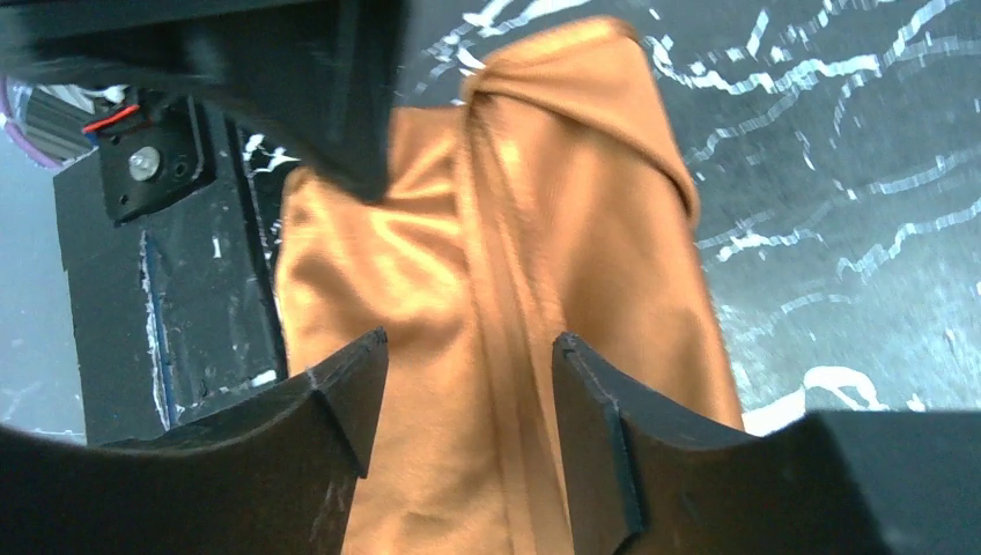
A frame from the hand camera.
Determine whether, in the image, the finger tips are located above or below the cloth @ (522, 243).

below

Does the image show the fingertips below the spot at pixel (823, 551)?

nope

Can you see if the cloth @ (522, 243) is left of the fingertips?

nope

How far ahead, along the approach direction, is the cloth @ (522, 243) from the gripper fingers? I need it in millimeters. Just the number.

50

